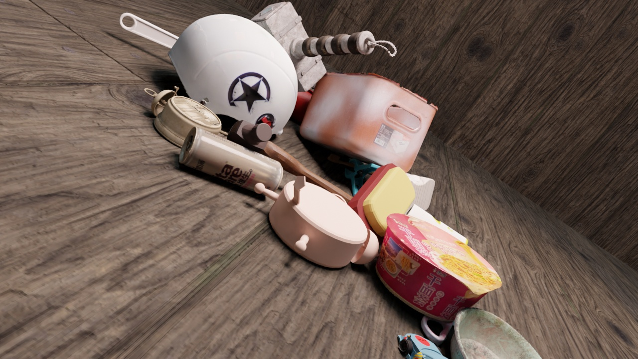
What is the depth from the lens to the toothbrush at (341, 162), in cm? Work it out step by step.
Edge pixels: (327, 157), (373, 171)
Real size parallel to the image plane ≈ 11.2 cm
Size in pixels = √((373 - 327)² + (171 - 157)²) = 48 px
Focal length ≈ 460 px
Depth = focal length × real size / size in pixels = 460 × 11.2 / 48 = 107.3 cm
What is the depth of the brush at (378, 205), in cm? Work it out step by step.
Edge pixels: (405, 173), (361, 219)
Real size parallel to the image plane ≈ 10.5 cm
Size in pixels = √((405 - 361)² + (219 - 173)²) = 64 px
Depth = focal length × real size / size in pixels = 460 × 10.5 / 64 = 75.5 cm
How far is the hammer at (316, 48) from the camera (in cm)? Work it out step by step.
Edge pixels: (252, 18), (396, 52)
Real size parallel to the image plane ≈ 28.4 cm
Size in pixels = √((396 - 252)² + (52 - 18)²) = 148 px
Depth = focal length × real size / size in pixels = 460 × 28.4 / 148 = 88.3 cm
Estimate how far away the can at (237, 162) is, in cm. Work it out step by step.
Edge pixels: (183, 143), (280, 182)
Real size parallel to the image plane ≈ 14.4 cm
Size in pixels = √((280 - 183)² + (182 - 143)²) = 105 px
Depth = focal length × real size / size in pixels = 460 × 14.4 / 105 = 63.1 cm
